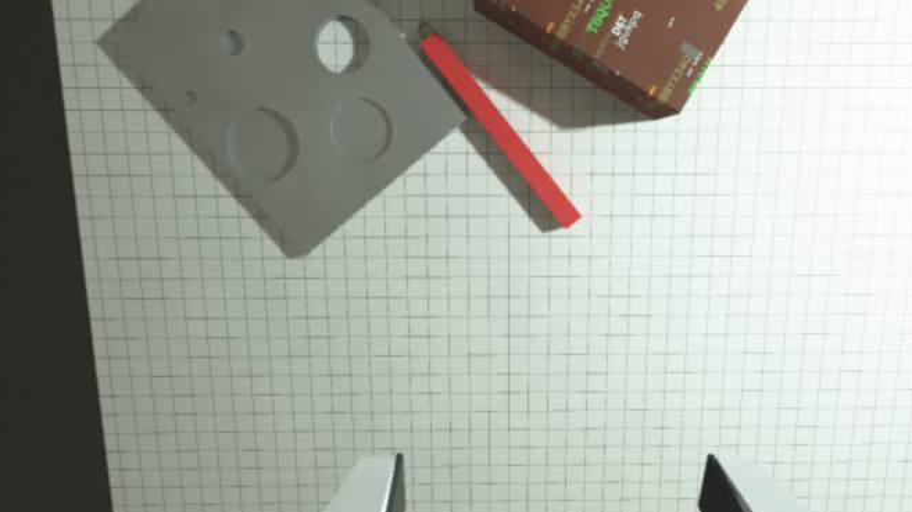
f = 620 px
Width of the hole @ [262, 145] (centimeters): 4.7
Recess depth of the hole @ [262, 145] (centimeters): 0.5
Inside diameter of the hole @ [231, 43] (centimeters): 1.5
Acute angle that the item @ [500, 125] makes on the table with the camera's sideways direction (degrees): 50
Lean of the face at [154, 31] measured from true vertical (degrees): 90
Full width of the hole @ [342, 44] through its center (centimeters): 3.5
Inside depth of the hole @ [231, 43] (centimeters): 0.5
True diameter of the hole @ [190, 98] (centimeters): 0.8
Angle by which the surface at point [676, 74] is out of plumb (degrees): 90
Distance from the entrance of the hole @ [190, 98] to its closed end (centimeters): 0.3
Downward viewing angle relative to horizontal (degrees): 81
